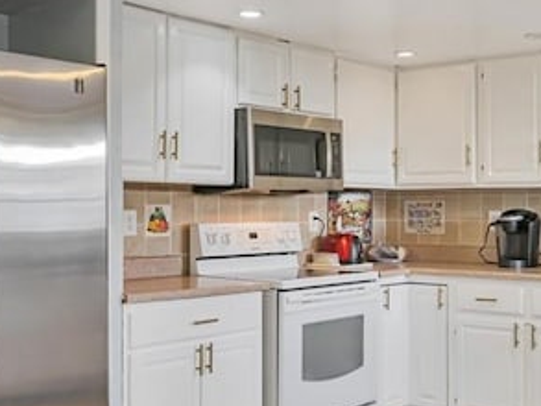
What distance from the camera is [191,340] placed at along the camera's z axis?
140 inches

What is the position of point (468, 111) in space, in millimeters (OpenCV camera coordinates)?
(1132, -525, 4820)

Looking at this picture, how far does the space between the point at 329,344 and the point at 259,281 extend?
494mm

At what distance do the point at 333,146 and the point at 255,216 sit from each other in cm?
56

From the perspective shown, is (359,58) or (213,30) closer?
(213,30)

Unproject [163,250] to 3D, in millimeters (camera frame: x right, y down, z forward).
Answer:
(-509, 227, 4225)

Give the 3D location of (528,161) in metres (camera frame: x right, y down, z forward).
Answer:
(1.41, -0.23, 4.55)

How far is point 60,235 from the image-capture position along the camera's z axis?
2986 mm

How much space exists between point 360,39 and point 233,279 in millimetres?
1378

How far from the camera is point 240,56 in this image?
4.18 meters

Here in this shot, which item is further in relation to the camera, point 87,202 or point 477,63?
point 477,63

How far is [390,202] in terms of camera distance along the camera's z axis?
5536 millimetres

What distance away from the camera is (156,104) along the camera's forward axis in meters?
3.80

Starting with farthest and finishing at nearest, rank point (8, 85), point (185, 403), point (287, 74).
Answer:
point (287, 74) > point (185, 403) > point (8, 85)

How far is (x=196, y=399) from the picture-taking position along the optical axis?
11.7 feet

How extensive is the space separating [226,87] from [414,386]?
1.91 meters

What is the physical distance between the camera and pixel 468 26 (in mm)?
3962

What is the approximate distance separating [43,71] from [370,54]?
222 cm

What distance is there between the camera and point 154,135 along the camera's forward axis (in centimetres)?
379

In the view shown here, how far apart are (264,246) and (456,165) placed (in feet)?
4.01

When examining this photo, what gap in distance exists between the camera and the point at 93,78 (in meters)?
3.11

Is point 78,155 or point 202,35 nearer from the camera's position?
point 78,155

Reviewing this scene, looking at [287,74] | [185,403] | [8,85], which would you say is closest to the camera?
[8,85]
